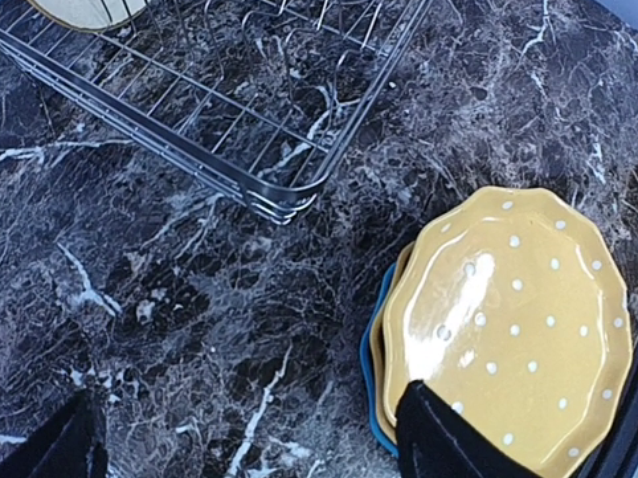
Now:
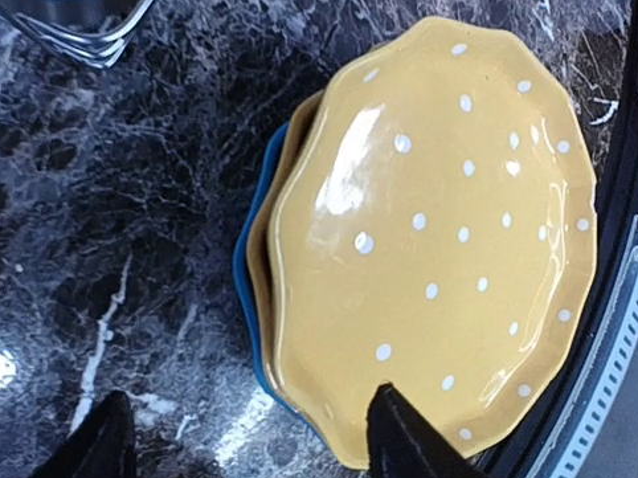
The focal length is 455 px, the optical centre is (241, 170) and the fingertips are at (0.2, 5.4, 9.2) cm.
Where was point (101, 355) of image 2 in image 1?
[262, 412]
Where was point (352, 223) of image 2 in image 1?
[435, 320]
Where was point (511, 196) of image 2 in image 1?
[554, 303]
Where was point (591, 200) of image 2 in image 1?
[623, 303]
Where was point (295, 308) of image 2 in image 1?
[397, 373]
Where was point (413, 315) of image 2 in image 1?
[478, 385]
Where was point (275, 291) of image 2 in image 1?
[386, 362]
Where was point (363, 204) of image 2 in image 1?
[442, 308]
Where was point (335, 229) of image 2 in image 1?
[424, 324]
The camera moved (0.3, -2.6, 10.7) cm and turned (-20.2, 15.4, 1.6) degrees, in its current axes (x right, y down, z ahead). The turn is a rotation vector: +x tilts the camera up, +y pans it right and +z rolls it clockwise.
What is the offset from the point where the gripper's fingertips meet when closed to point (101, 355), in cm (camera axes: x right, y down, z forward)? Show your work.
Match in image 1: (262, 412)
Lens distortion: too large to triangulate
Depth by eye: about 18.1 cm
Right of the camera: about -6.1 cm
Down from the camera: about 8.1 cm
From the fingertips = (right, down, depth) - fingertips = (-6.1, 8.1, 18.1) - (0.2, 5.4, 9.2) = (-6.3, 2.7, 8.9) cm
Would closing now pinch that exact spot? no
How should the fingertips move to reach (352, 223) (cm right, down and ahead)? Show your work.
Match in image 1: (435, 320)
Lens distortion: too large to triangulate
Depth by eye: about 15.8 cm
Right of the camera = (x - centre x) * depth / focal length = (352 - 241) * 15.8 / 455 = 3.9 cm
Down from the camera = (y - centre y) * depth / focal length = (223 - 170) * 15.8 / 455 = 1.8 cm
From the fingertips = (right, down, depth) - fingertips = (3.9, 1.8, 15.8) - (0.2, 5.4, 9.2) = (3.7, -3.6, 6.6) cm
Would closing now pinch that exact spot? no
